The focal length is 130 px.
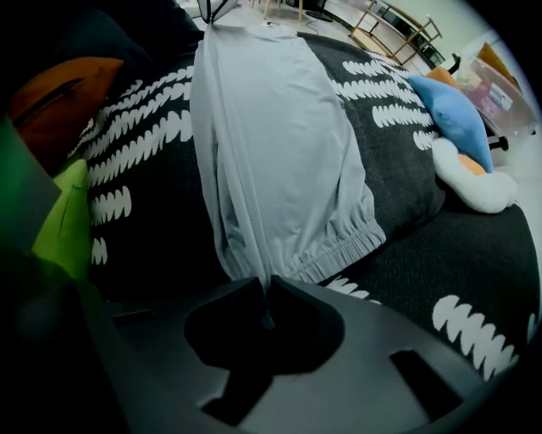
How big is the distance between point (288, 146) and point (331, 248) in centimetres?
13.2

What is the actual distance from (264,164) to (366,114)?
0.730 feet

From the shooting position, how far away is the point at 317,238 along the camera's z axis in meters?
0.14

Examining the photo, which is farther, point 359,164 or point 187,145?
point 359,164

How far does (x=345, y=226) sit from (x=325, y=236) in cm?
2.8

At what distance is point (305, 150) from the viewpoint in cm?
14.1

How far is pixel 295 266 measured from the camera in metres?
0.14

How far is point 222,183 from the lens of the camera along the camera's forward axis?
125mm

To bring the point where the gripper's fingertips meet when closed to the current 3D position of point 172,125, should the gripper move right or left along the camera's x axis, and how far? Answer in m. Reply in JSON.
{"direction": "left", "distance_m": 0.128}

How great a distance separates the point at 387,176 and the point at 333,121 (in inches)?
5.05

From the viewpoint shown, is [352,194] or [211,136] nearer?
[211,136]

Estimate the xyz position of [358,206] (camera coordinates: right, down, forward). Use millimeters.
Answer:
(112, -11, 146)

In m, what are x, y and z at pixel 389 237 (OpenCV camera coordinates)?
(0.197, 0.038, 0.166)

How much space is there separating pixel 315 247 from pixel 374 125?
24.0 centimetres

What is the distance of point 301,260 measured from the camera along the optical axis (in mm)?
138

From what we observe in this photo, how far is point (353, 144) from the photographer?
0.502 ft

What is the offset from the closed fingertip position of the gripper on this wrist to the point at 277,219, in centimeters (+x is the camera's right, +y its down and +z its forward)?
(1.3, -4.8, 3.2)

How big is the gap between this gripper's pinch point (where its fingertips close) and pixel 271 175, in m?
0.10

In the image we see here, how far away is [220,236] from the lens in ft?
0.41

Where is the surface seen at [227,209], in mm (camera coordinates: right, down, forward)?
(-45, -5, 126)

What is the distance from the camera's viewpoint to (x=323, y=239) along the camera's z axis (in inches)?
5.66

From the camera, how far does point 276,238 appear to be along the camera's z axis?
5.42 inches

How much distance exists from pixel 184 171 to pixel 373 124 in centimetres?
30.6
